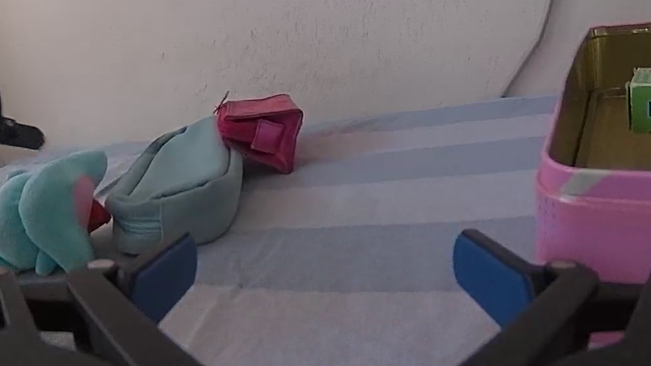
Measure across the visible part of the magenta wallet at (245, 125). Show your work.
True size ≈ 6.6 cm
Edge pixels: (216, 120), (297, 136)
Size in pixels = sqrt((297 - 216)^2 + (136 - 120)^2) = 83 px
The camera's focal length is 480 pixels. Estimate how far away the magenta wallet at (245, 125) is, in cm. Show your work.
Depth = focal length * true size / size in pixels = 480 * 6.6 / 83 = 38.2 cm
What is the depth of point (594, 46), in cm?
36.1
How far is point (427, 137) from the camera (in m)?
0.393
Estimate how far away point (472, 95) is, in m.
0.479
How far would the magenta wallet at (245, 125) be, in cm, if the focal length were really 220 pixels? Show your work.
Depth = focal length * true size / size in pixels = 220 * 6.6 / 83 = 17.5 cm
